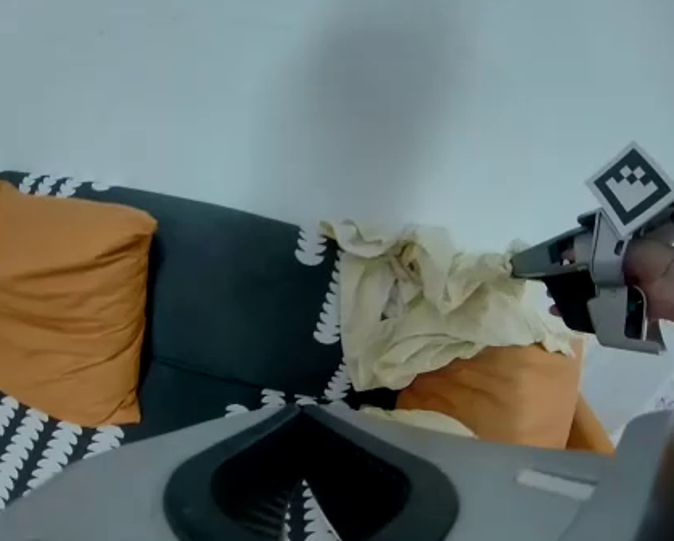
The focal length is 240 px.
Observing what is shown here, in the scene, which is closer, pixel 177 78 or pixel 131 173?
pixel 177 78

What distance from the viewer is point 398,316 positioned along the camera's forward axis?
37.6cm

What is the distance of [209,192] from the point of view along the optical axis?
366 mm

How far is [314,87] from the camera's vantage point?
313 millimetres

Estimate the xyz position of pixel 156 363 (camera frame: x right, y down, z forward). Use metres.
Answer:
(-0.351, 0.181, 0.377)

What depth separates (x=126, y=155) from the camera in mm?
304

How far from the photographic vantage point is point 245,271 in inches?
14.50

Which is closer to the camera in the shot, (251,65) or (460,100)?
(251,65)

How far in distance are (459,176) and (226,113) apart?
39.3 cm

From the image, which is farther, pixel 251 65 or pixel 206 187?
pixel 206 187

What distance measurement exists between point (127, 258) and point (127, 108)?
0.873 feet

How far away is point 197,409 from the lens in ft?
1.113

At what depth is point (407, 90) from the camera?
1.080ft

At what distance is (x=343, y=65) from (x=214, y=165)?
0.812ft

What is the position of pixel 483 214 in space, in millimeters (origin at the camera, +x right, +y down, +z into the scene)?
(283, -108, 442)

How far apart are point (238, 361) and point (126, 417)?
0.220 m

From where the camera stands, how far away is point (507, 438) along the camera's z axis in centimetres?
30.8

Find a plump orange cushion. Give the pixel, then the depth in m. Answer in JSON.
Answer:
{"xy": [501, 392], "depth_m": 0.326}
